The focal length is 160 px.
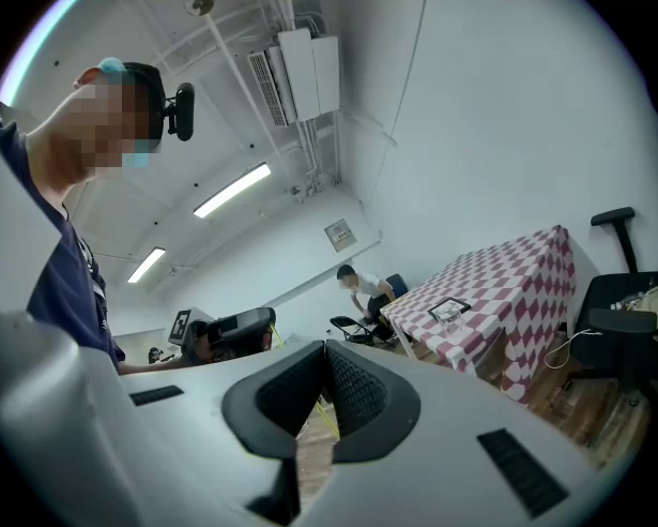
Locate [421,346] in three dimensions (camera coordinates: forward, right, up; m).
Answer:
(1.637, 1.075, -0.971)

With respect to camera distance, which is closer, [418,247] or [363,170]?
[418,247]

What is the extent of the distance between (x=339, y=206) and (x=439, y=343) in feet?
10.35

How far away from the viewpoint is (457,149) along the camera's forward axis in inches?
32.30

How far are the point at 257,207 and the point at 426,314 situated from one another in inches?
131.05

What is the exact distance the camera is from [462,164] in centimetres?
85.6

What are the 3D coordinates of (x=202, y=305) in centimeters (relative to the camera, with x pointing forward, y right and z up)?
(319.0, -297.8, -101.7)

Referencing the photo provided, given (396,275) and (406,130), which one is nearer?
(406,130)

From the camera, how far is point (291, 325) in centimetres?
307.6

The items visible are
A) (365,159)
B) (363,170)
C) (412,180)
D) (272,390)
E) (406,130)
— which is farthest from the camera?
(363,170)

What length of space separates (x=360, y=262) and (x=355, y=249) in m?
0.29

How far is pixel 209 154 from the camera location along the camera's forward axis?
5.439 feet

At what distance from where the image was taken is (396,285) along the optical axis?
2.38 metres

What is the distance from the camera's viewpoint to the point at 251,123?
1.61 m

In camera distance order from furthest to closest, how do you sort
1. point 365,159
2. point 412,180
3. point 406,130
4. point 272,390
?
point 365,159, point 412,180, point 406,130, point 272,390

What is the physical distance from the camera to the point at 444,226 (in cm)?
141.2

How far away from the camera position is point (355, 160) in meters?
2.30

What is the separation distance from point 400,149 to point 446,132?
59.9 cm

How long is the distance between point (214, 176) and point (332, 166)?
212.6 centimetres

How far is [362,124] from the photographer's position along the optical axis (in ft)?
5.21

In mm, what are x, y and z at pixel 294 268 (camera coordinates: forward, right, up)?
(3185, -683, -97)

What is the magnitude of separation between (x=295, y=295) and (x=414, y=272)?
7.341ft

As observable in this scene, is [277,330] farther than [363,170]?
Yes
